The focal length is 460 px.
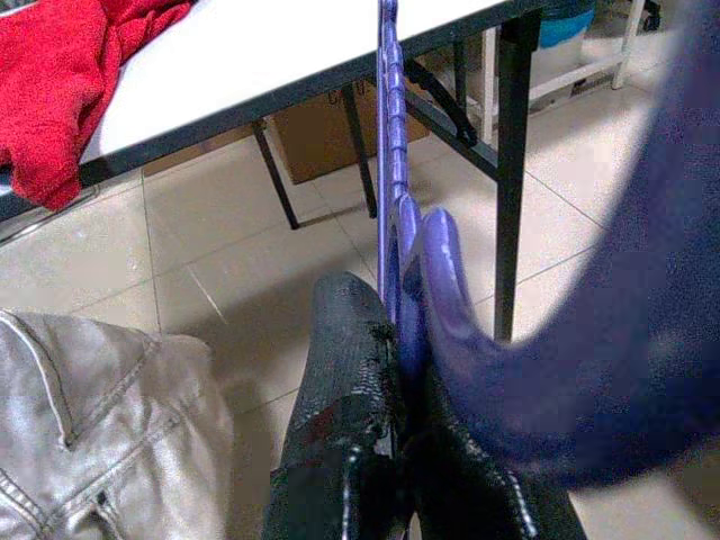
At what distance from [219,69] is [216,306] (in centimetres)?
80.5

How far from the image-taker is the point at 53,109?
0.956 ft

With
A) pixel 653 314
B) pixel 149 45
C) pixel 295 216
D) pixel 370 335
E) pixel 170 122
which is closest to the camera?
pixel 653 314

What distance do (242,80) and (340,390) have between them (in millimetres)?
311

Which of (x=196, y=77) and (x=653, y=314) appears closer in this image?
(x=653, y=314)

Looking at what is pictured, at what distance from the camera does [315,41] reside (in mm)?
347

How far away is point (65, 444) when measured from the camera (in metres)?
0.415

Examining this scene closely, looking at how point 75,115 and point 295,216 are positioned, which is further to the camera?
point 295,216

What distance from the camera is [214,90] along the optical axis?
1.047 feet

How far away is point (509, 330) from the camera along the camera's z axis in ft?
2.653

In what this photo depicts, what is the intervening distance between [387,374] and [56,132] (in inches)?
11.24

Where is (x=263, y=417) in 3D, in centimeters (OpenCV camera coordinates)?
(-17.9, 28.5, 87.0)

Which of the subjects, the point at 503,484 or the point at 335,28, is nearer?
the point at 503,484

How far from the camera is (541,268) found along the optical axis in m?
1.000

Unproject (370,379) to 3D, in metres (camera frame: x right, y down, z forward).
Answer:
(0.002, 0.015, 0.063)

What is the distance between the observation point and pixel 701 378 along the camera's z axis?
4.7 centimetres

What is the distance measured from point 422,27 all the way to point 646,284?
340mm

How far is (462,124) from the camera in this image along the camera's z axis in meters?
0.599

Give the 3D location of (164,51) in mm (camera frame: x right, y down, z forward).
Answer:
(-165, -185, 390)

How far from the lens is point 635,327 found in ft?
0.159

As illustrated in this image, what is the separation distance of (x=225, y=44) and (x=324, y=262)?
29.56 inches

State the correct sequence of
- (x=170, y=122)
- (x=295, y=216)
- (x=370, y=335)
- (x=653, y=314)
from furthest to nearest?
(x=295, y=216)
(x=170, y=122)
(x=370, y=335)
(x=653, y=314)

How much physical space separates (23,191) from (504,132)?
1.493 ft
